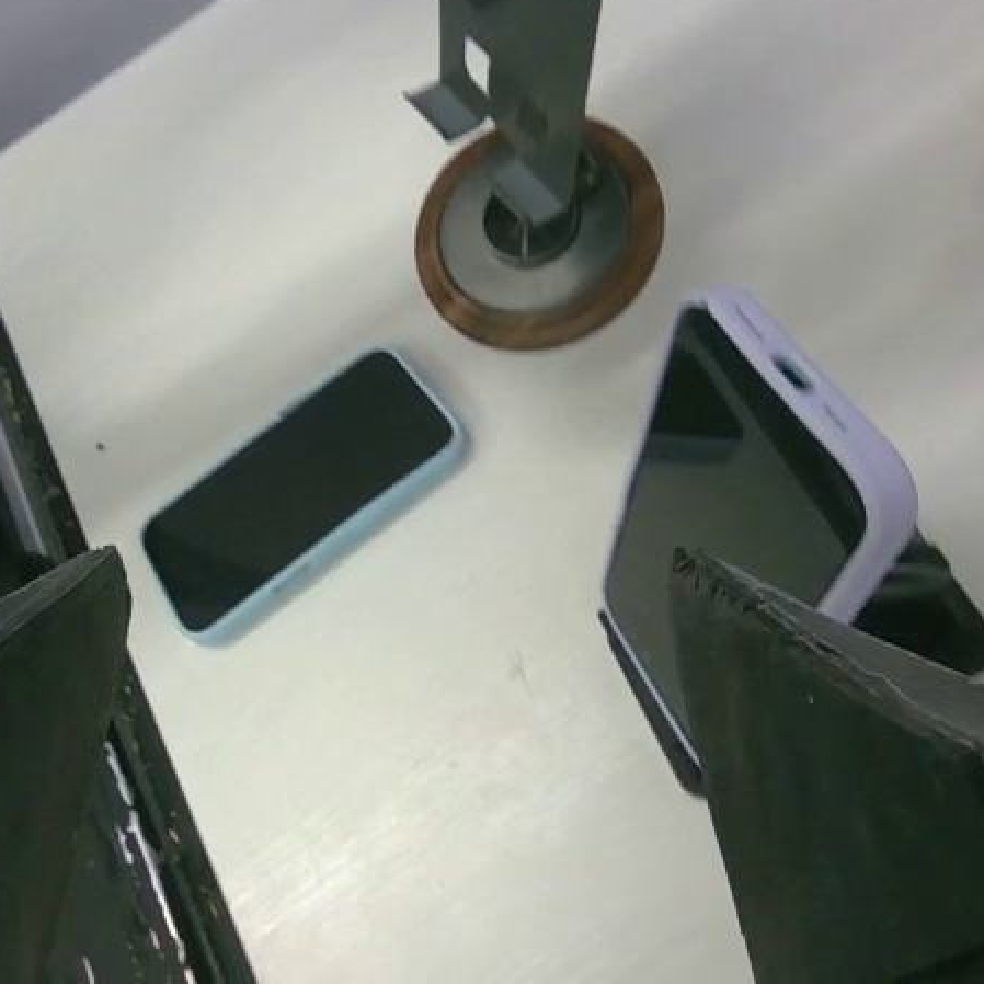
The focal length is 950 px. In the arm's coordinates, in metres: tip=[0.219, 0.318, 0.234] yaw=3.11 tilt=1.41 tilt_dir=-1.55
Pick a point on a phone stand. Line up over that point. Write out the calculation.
Phone stand: at (923, 616)
Spot straight below the gripper: (594, 803)
Error right in the picture ≈ 0.116 m
Error up in the picture ≈ 0.051 m
Picture right, in the arm's axes = (cos(yaw), sin(yaw)) = (cos(3.11), sin(3.11)) = (-1.000, 0.032)
Picture up, in the arm's axes = (-sin(yaw), cos(yaw)) = (-0.032, -1.000)
Move = error right · picture right + error up · picture up = 0.116 · (-1.000, 0.032) + 0.051 · (-0.032, -1.000) = (-0.118, -0.047) m
Goal = tip + move = (0.219, 0.318) + (-0.118, -0.047) = (0.101, 0.271) m
Length of the move = √((-0.118)² + (-0.047)²) = 0.127 m
Lined up before the move (within 0.02 m)? 0.127 ≥ 0.02, so no
